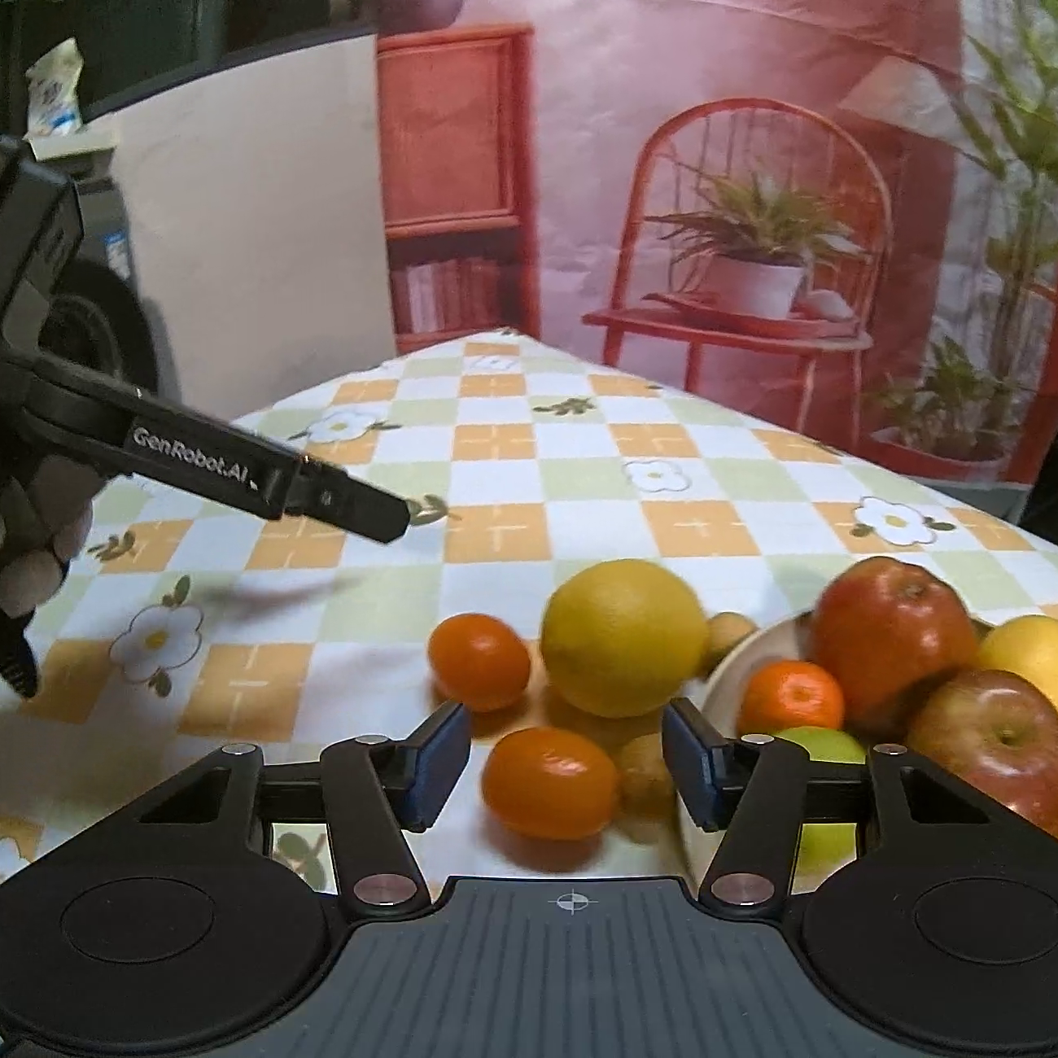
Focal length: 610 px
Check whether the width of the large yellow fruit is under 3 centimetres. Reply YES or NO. NO.
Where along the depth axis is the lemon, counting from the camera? 16.7 centimetres.
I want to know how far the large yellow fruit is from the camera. 19.0 centimetres.
